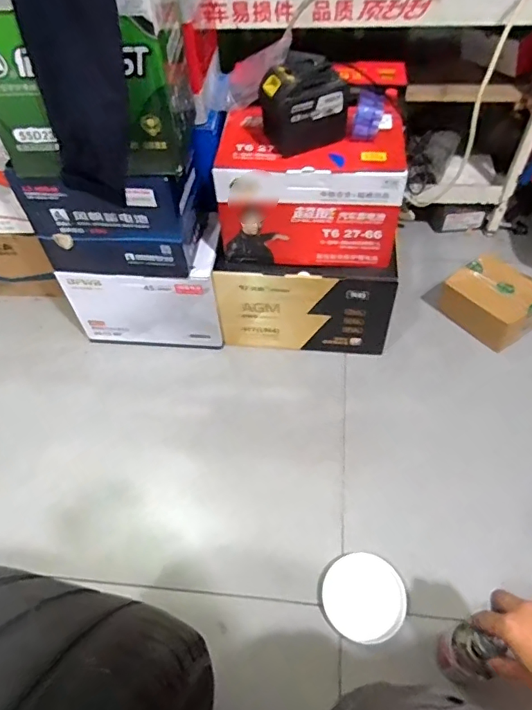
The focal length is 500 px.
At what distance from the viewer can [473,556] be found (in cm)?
78.0

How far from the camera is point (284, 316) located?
92.4 centimetres

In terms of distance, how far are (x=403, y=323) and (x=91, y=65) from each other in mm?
718

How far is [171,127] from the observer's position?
0.632 metres

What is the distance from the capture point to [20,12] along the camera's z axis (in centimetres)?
51.0

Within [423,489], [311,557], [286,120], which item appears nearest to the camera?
[286,120]

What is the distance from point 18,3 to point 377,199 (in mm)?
487

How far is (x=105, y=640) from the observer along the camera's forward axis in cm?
28.6

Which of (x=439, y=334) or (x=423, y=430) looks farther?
(x=439, y=334)

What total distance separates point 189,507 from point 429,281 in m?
0.679

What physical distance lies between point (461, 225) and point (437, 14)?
18.64 inches

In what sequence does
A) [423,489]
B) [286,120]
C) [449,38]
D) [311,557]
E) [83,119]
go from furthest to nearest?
[449,38] > [423,489] > [311,557] > [286,120] > [83,119]

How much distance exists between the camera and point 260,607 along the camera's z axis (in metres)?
0.722

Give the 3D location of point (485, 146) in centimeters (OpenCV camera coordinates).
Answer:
(51.1, -48.4, 116.5)

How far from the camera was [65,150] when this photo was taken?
62.1 centimetres

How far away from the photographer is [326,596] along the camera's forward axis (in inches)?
28.64

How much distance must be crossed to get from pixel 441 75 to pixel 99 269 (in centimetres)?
79.1

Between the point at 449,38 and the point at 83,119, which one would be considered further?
the point at 449,38

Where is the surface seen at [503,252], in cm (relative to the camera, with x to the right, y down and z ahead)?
(54.0, -23.3, 113.9)

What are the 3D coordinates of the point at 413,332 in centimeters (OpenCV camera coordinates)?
(29.8, -4.5, 101.0)

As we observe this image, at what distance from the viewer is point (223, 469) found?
0.860m

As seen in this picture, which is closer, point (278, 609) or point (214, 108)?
point (278, 609)

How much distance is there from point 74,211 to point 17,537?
51.9 cm
